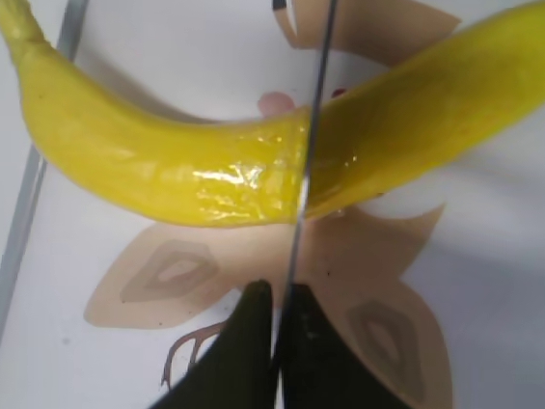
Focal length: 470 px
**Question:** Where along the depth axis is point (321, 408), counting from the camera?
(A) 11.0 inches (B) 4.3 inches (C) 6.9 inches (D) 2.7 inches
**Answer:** D

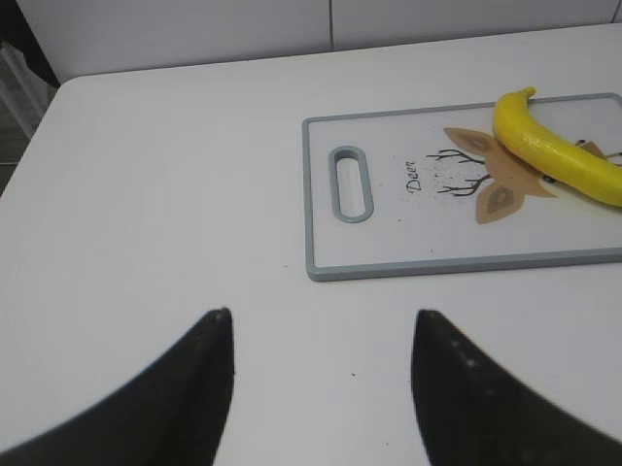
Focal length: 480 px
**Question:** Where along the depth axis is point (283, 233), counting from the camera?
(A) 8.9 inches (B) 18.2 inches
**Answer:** B

